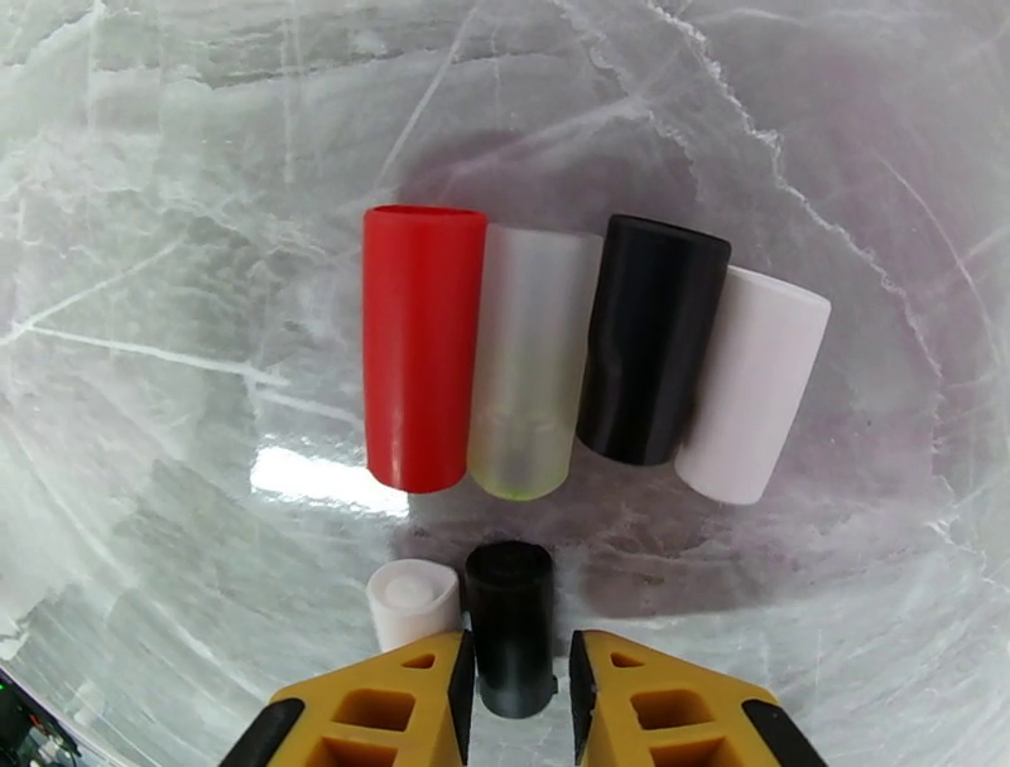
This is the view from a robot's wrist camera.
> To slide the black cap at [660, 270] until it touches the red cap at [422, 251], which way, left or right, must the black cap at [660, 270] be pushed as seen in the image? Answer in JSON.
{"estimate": "left"}
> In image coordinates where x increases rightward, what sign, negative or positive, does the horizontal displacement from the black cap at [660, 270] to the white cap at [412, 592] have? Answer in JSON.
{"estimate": "negative"}
